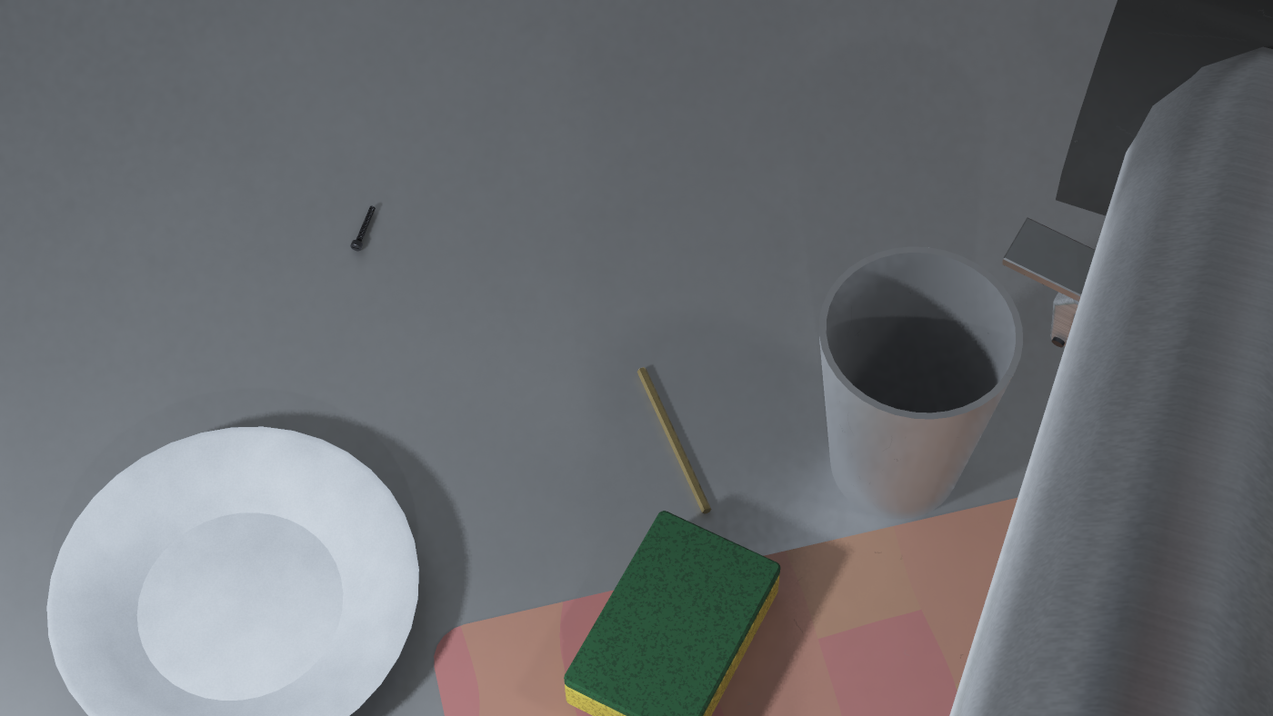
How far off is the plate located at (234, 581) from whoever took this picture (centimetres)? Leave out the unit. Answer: 93.5
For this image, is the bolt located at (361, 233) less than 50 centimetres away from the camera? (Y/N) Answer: N
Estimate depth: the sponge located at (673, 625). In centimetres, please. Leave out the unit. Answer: 89.6
